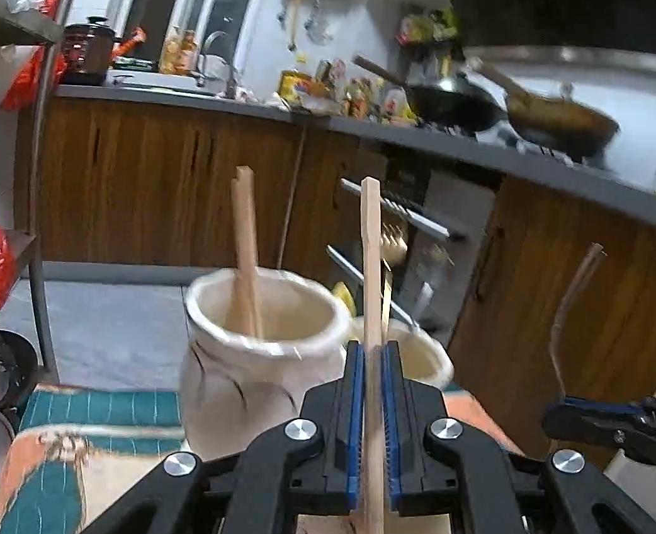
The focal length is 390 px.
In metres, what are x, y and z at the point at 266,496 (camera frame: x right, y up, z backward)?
(-0.012, -0.042, -0.062)

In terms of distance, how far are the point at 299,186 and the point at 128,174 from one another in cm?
69.9

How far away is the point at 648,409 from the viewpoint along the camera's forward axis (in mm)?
144

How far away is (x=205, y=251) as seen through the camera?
5.188 ft

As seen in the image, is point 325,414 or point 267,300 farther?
point 267,300

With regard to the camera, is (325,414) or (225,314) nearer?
(325,414)

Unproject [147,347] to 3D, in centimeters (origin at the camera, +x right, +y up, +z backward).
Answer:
(-59.9, -26.4, -116.6)

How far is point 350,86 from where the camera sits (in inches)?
69.31

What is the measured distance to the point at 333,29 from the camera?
1.872 metres

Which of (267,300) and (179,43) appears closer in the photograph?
(267,300)

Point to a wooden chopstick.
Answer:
[372,263]

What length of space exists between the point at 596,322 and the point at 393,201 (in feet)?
1.964

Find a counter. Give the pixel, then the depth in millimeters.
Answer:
(499, 157), 614 millimeters

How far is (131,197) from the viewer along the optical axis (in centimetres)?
136.4

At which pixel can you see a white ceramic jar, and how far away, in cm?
(248, 383), 16.6 cm

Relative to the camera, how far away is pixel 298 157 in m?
1.575

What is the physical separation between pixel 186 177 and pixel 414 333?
1371 millimetres

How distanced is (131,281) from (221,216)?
0.475 metres

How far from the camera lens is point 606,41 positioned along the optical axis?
2.564 feet

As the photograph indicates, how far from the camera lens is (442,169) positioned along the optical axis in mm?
799
